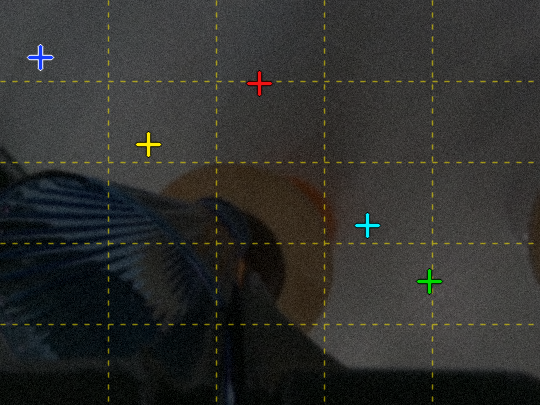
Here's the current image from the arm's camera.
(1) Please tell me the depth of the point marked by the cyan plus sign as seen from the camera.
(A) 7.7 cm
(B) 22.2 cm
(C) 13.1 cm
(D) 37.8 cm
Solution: (D) 37.8 cm
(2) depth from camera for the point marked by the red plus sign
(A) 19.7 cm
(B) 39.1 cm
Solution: (B) 39.1 cm
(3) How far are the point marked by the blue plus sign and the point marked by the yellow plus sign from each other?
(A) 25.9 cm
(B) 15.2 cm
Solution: (B) 15.2 cm
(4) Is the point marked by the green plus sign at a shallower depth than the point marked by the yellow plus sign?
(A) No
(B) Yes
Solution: (B) Yes
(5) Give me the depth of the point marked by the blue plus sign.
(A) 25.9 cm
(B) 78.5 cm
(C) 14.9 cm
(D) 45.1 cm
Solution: (D) 45.1 cm
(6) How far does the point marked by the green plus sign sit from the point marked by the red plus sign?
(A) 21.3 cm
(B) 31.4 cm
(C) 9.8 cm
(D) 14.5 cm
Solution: (A) 21.3 cm
